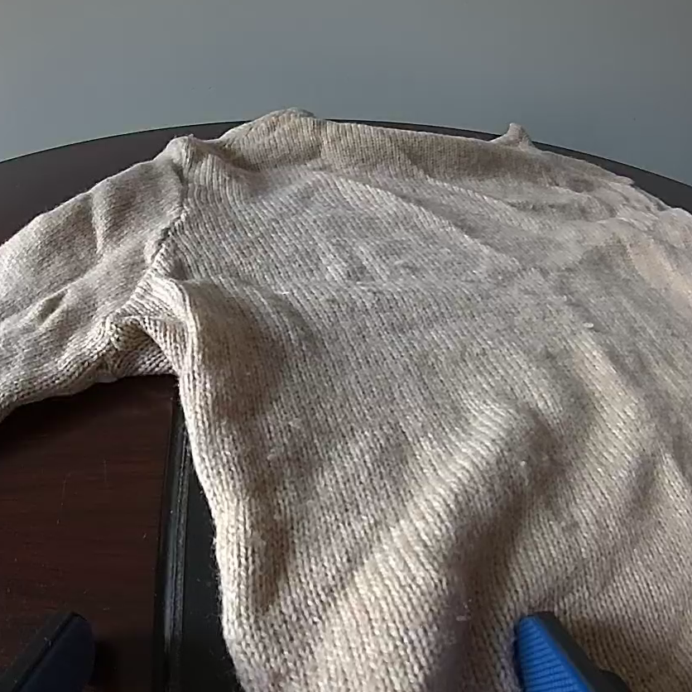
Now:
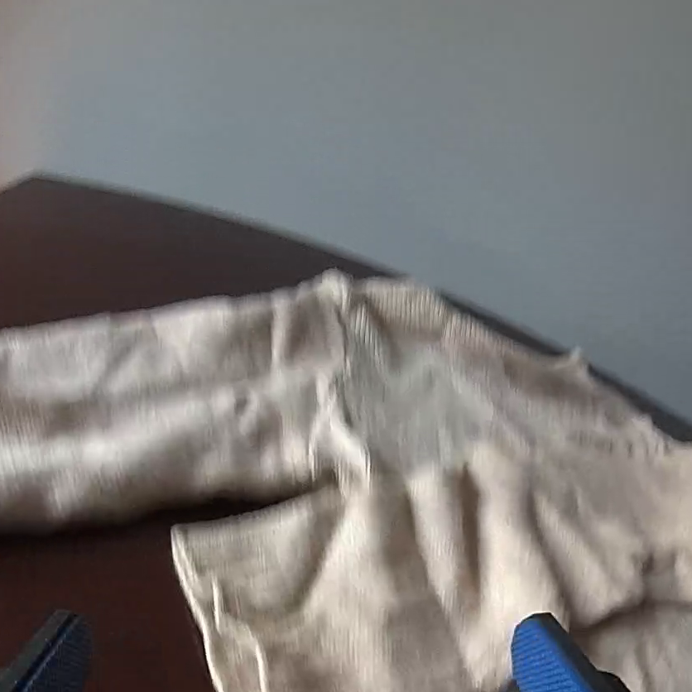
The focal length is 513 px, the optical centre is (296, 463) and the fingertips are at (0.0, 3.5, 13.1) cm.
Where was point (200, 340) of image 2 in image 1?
[16, 264]
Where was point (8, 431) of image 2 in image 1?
out of view
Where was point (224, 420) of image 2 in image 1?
[23, 332]
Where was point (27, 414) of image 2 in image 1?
out of view
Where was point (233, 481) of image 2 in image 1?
[24, 391]
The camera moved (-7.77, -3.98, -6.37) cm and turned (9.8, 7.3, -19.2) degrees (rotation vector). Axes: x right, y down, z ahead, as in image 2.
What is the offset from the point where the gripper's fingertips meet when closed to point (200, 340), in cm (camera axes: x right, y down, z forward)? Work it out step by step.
Match in image 1: (16, 264)
Lens distortion: too large to triangulate
Estimated depth ≈ 27.8 cm
Right of the camera ≈ -5.4 cm
Down from the camera ≈ -6.9 cm
Offset = (right, down, depth) - fingertips = (-5.4, -6.9, 27.8) - (0.0, 3.5, 13.1) = (-5.4, -10.4, 14.7) cm
Between the fingers? no
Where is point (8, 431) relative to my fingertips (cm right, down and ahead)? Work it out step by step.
Match in image 1: out of view, so can't triangulate
Estimated depth ≈ 19.5 cm
Right of the camera ≈ -12.4 cm
Down from the camera ≈ -1.4 cm
Offset = (right, down, depth) - fingertips = (-12.4, -1.4, 19.5) - (0.0, 3.5, 13.1) = (-12.4, -4.9, 6.4) cm
Between the fingers? no
